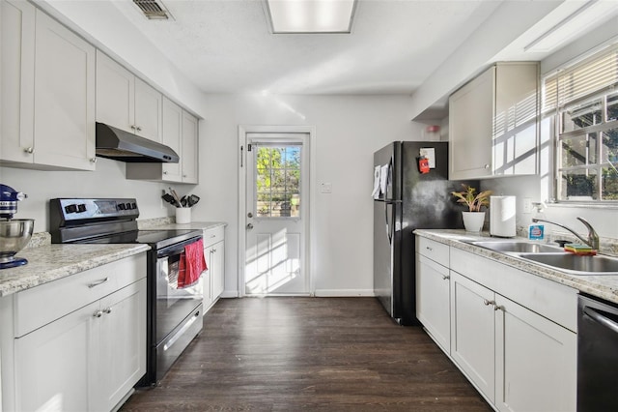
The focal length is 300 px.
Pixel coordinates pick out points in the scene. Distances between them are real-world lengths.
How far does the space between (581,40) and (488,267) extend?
1.51m

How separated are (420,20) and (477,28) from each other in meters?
0.46

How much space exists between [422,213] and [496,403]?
154 centimetres

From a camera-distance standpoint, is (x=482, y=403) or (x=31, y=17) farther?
(x=482, y=403)

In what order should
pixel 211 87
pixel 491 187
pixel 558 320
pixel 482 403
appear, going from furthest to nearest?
1. pixel 211 87
2. pixel 491 187
3. pixel 482 403
4. pixel 558 320

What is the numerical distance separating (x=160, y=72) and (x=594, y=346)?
3.13 metres

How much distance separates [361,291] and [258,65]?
2.72m

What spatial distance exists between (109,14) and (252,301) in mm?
2843

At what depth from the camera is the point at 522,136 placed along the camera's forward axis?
2082 millimetres

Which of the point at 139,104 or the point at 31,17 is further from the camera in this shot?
the point at 139,104

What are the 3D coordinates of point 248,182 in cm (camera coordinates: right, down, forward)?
(-73, -29, 358)

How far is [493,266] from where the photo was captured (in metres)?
1.59

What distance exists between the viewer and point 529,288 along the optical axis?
1.34 m

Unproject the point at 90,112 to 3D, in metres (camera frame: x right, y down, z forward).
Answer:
(-1.32, -0.56, 1.78)

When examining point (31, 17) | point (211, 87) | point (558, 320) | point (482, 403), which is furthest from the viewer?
point (211, 87)

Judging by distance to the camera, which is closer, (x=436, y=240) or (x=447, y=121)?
(x=436, y=240)

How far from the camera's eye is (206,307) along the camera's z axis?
2.89 metres

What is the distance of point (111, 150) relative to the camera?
200cm

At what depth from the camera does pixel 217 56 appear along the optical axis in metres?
2.61

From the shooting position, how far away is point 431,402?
1748 mm

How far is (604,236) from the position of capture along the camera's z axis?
5.39 feet

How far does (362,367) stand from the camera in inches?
83.0

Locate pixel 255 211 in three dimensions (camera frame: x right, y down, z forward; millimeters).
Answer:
(-652, 65, 3590)
